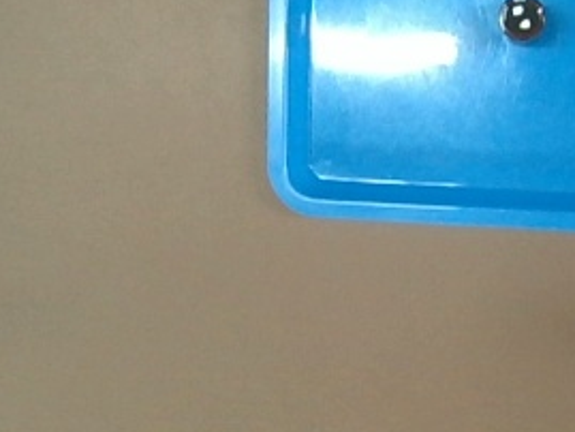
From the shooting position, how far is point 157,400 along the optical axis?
0.688 metres

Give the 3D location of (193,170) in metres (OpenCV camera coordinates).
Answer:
(-0.068, -0.034, 0.652)

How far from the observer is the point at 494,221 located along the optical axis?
22.48 inches

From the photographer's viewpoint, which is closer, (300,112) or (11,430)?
(300,112)

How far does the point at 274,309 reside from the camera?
25.59 inches

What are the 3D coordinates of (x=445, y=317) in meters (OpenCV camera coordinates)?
(0.119, 0.077, 0.614)

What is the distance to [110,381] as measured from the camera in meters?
0.696

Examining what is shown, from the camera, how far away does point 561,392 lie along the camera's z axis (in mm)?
597

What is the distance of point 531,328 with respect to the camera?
1.959 feet

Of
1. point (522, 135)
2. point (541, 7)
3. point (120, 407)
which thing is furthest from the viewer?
point (120, 407)

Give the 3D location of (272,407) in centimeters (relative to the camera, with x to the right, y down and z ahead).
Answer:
(-1.0, 15.1, 66.2)

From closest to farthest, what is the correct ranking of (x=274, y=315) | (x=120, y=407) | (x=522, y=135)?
(x=522, y=135) < (x=274, y=315) < (x=120, y=407)

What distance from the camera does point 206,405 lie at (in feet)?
2.221

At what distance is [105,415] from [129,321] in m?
0.083

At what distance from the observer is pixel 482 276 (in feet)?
1.975

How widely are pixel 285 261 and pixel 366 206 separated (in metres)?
0.085

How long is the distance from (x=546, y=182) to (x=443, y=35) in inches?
5.09

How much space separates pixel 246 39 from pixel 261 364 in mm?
247

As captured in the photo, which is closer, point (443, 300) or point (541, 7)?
point (541, 7)

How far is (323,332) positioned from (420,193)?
0.132 meters

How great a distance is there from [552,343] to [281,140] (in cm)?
24.9

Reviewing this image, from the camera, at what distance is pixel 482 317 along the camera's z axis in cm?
60.6

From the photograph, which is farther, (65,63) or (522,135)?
(65,63)
